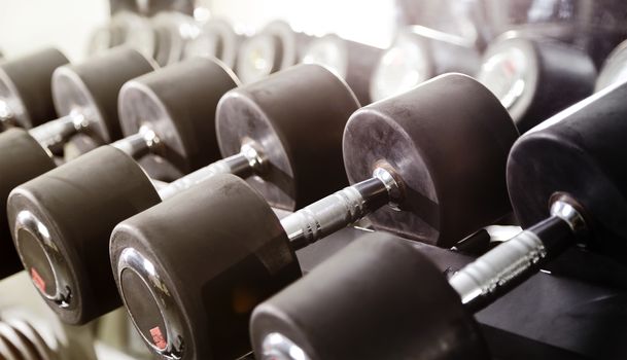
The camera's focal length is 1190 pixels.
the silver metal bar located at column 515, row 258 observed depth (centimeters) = 96
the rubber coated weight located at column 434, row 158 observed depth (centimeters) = 105
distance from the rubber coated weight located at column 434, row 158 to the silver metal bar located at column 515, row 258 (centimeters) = 14
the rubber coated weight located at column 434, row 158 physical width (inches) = 6
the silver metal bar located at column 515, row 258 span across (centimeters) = 3
